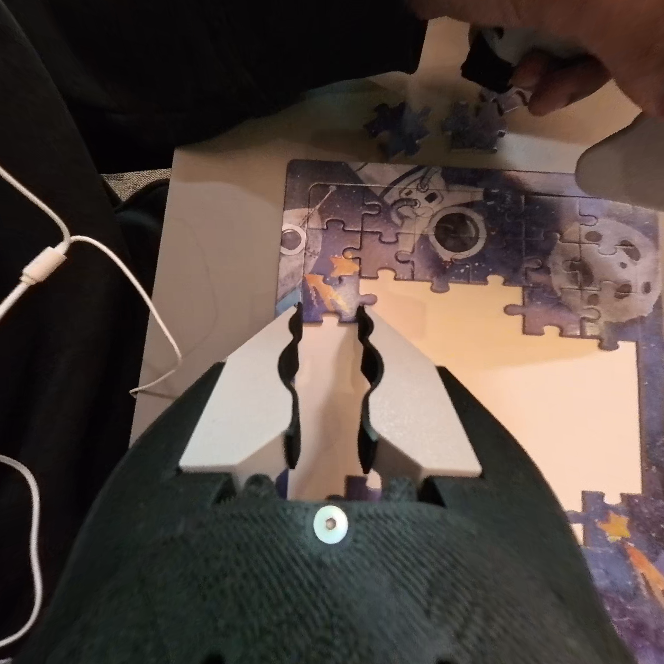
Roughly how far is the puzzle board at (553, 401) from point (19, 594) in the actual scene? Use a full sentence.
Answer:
The distance from the puzzle board at (553, 401) to point (19, 594) is 30.3 centimeters.
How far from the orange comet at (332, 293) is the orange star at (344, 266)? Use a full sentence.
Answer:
The distance separating the orange star at (344, 266) and the orange comet at (332, 293) is roughly 1.7 centimeters.
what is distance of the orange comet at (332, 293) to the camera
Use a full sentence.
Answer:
The orange comet at (332, 293) appears at a camera distance of 15.9 centimeters.
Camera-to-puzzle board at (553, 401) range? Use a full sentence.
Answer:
Seen from the camera, the puzzle board at (553, 401) lies at a depth of 15.3 centimeters.
